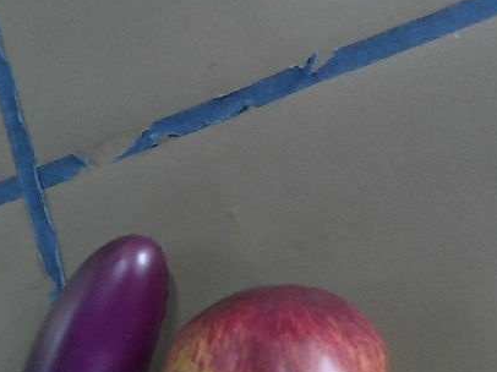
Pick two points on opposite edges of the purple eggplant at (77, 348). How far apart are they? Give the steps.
Real size: about 3.9 cm
Opposite edges: (39, 336), (146, 370)
Size in pixels = sqrt((146 - 39)^2 + (370 - 336)^2) = 112 px
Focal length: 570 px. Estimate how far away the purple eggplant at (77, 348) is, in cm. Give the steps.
Distance from the camera = focal length * real size / size in pixels = 570 * 3.9 / 112 = 19.8 cm
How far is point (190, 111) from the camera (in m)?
0.23
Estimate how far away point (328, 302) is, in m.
0.17
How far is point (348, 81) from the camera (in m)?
0.22
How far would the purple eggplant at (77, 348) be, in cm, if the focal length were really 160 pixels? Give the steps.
Distance from the camera = focal length * real size / size in pixels = 160 * 3.9 / 112 = 5.6 cm
